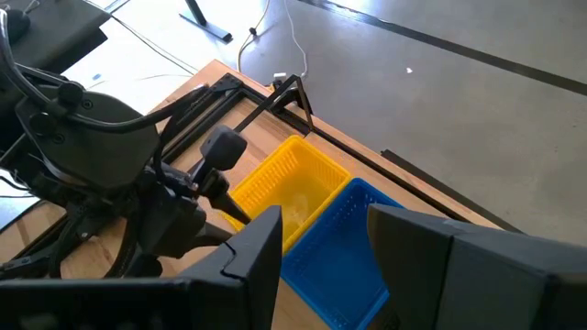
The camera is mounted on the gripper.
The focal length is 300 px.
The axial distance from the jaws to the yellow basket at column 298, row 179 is 13.4 inches.
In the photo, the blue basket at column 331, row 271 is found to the right of the gripper.
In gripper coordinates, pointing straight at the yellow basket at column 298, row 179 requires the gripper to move down.
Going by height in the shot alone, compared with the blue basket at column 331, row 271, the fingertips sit higher.
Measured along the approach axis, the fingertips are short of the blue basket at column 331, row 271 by 9.5 inches.
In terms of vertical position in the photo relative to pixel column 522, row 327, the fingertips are further up.
